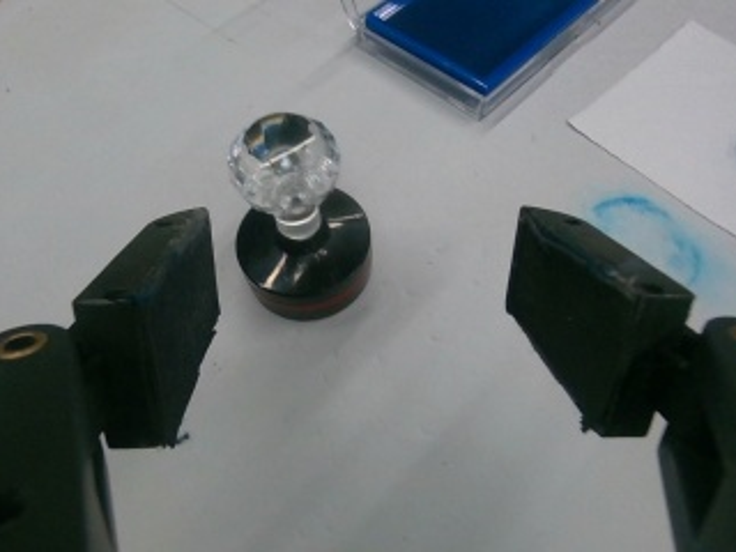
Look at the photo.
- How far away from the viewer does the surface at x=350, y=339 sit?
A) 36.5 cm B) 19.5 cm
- B
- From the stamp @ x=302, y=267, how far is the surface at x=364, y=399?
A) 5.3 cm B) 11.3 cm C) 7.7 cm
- A
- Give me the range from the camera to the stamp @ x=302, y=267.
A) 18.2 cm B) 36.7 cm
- A
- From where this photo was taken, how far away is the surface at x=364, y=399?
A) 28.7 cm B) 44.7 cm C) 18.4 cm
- C
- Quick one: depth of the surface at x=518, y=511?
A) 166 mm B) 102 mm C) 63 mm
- A
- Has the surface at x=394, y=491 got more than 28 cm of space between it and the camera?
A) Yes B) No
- B
